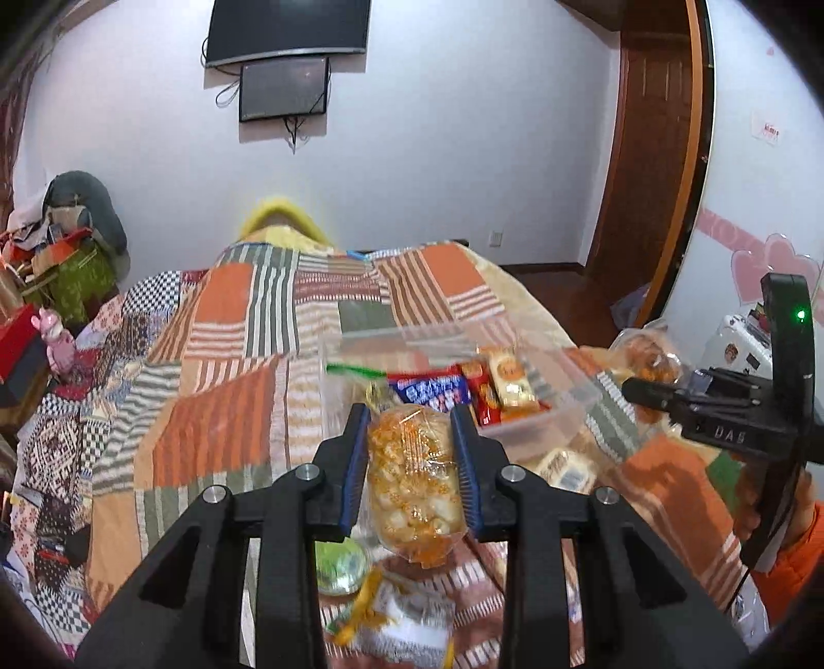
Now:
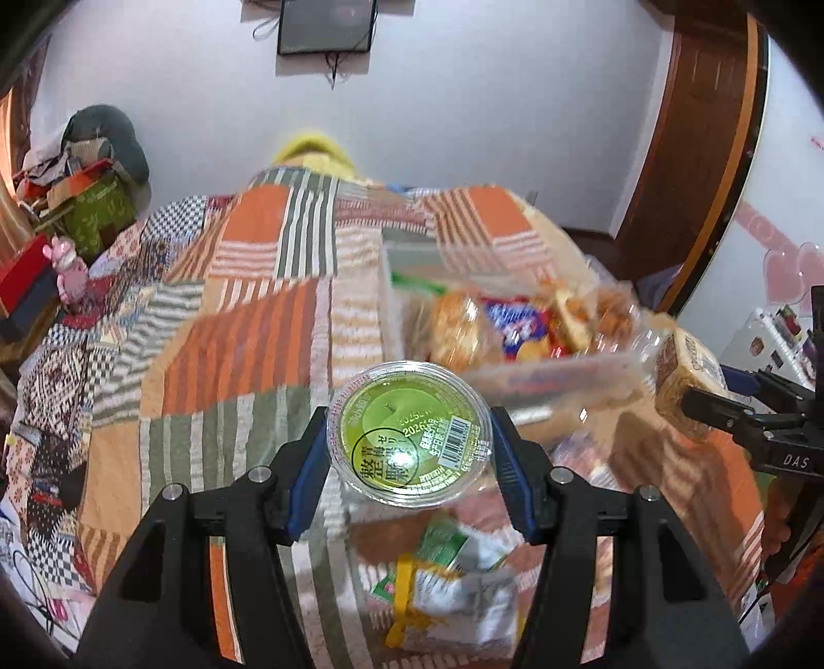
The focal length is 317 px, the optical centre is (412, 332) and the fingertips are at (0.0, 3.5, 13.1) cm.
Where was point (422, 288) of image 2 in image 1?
[355, 373]
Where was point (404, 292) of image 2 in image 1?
[340, 378]
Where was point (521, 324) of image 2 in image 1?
[447, 396]
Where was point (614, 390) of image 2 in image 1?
[553, 440]
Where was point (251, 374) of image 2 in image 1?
[223, 453]
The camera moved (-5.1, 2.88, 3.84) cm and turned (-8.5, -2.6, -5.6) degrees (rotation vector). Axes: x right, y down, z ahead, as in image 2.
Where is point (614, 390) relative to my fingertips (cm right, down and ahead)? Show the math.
Match in image 1: (553, 440)
Lens distortion: too large to triangulate
Depth by eye ~ 25.4 cm
Right of the camera ~ 19.2 cm
Down from the camera ~ 5.6 cm
Offset = (right, down, depth) - fingertips = (19.2, 5.6, 25.4) - (0.0, 3.5, 13.1) = (19.2, 2.1, 12.3) cm
Would closing now pinch that exact spot? no
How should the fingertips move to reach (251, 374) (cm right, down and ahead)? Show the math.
Match in image 1: (223, 453)
Lens distortion: too large to triangulate
Depth by eye ~ 25.4 cm
Right of the camera ~ -14.3 cm
Down from the camera ~ 3.7 cm
Offset = (right, down, depth) - fingertips = (-14.3, 3.7, 25.4) - (0.0, 3.5, 13.1) = (-14.3, 0.2, 12.3) cm
Would closing now pinch that exact spot? no
